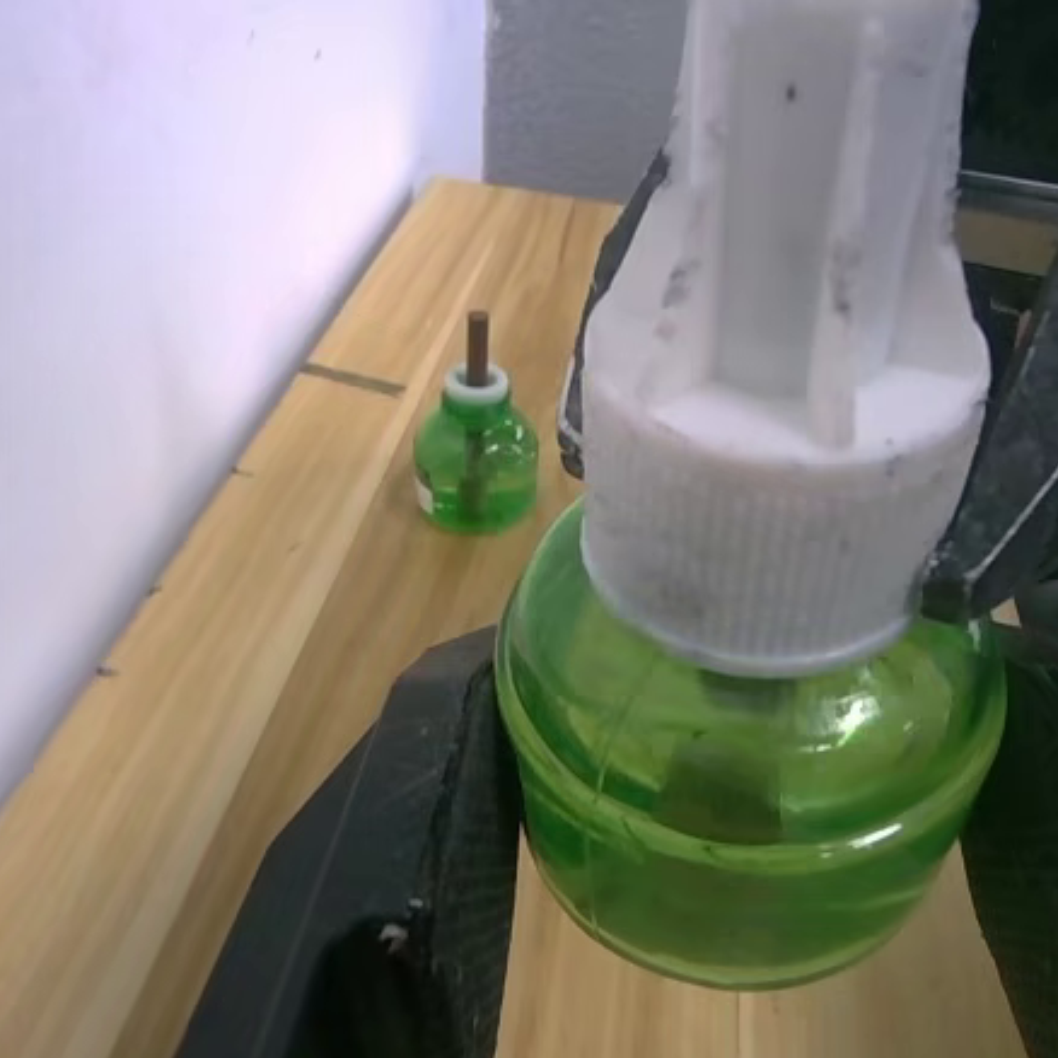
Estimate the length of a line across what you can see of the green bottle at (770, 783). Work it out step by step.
Physical span: about 3.7 cm
Edges: (501, 704), (955, 838)
Apparent span = sqrt((955 - 501)^2 + (838 - 704)^2) = 473 px
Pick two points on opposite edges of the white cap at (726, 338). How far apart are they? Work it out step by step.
Physical span: about 2.3 cm
Edges: (588, 338), (981, 338)
Apparent span = 981 - 588 = 393 px
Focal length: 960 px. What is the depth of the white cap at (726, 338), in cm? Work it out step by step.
Distance from the camera = focal length * physical span / apparent span = 960 * 2.3 / 393 = 5.6 cm
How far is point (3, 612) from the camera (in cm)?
24.7
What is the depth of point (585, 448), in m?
0.062
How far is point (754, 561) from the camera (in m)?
0.057
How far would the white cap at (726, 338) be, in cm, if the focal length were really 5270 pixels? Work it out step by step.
Distance from the camera = focal length * physical span / apparent span = 5270 * 2.3 / 393 = 30.8 cm
